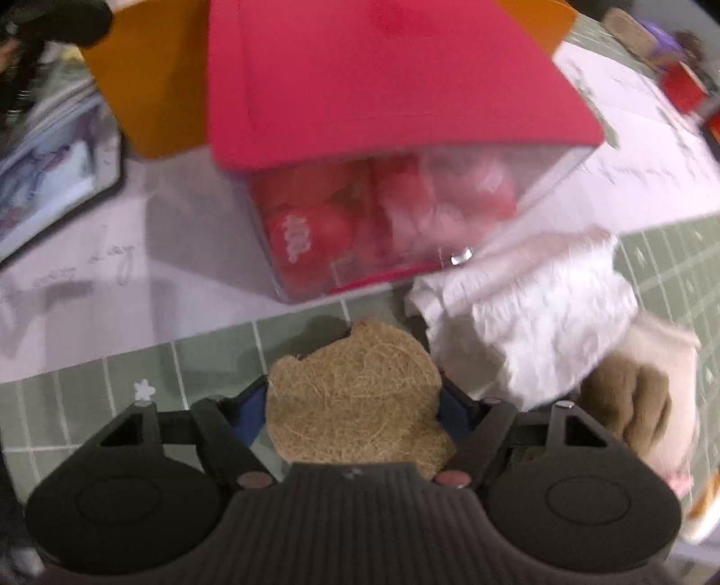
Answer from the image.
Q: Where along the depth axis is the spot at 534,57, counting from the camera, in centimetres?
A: It's roughly 9.9 cm from the lens.
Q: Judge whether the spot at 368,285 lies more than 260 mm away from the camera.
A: no
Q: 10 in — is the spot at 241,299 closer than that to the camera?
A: yes
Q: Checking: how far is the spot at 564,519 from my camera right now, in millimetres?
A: About 42 mm from the camera.
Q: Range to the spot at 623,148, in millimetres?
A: 255 mm, roughly.
